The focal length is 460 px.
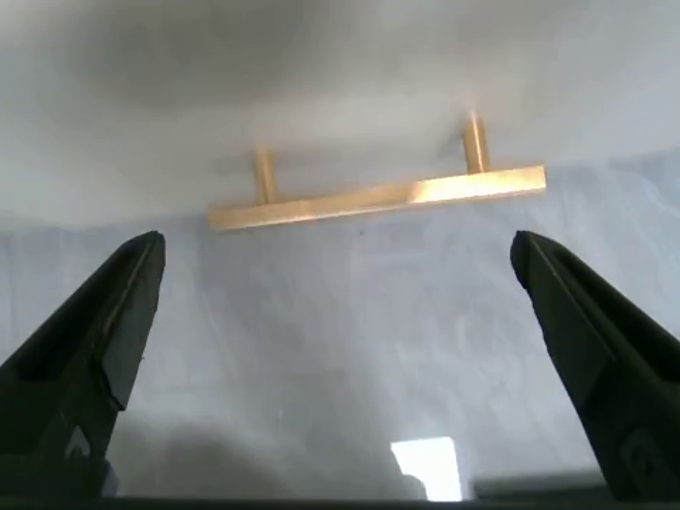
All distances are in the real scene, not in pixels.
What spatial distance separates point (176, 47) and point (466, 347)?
0.574 m

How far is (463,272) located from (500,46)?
0.409 m

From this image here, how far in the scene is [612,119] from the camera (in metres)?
0.498

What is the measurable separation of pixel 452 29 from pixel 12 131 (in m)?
0.273

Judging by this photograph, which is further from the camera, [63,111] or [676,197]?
[676,197]

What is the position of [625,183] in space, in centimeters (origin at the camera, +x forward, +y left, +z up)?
(66.4, -39.1, 9.8)

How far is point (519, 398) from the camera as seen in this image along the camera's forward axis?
67.4 cm

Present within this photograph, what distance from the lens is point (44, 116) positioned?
264 mm

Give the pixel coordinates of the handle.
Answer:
(377, 199)

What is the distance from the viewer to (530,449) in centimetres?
67.0

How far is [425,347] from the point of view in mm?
677

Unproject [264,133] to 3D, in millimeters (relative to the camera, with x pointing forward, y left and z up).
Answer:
(361, 59, 95)

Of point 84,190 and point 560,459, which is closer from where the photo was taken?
point 84,190

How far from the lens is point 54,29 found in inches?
7.51

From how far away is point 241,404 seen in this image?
0.677 m

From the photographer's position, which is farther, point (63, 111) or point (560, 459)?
point (560, 459)

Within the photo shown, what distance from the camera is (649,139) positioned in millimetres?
597

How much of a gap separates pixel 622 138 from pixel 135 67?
21.82 inches
